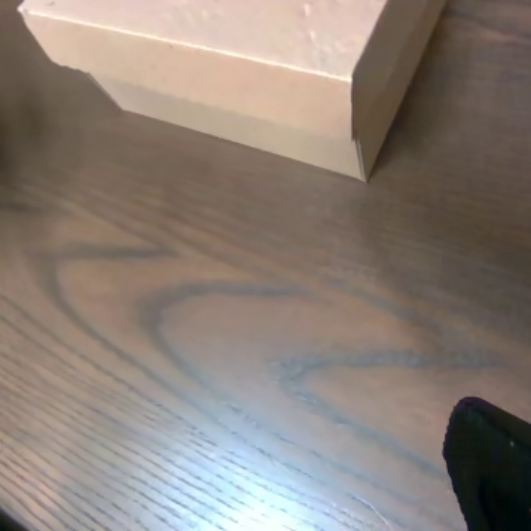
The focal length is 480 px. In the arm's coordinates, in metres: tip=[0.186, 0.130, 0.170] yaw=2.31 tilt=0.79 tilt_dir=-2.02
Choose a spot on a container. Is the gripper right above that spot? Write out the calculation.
Container: at (234, 55)
Going straight down, the gripper lands at: (335, 418)
Gap right in the image: about -0.019 m
Gap up in the image: about 0.151 m
Image right, in the arm's axes = (cos(yaw), sin(yaw)) = (cos(2.31), sin(2.31)) = (-0.674, 0.739)
Image up, in the arm's axes = (-sin(yaw), cos(yaw)) = (-0.739, -0.674)
Move = gap right * image right + gap up * image up = -0.019 * (-0.674, 0.739) + 0.151 * (-0.739, -0.674) = (-0.099, -0.116) m
New position = tip + move = (0.186, 0.130) + (-0.099, -0.116) = (0.087, 0.014) m
Length of the move = sqrt((-0.099)^2 + (-0.116)^2) = 0.153 m
Lined up (within 0.02 m)? 0.153 >= 0.02, so no
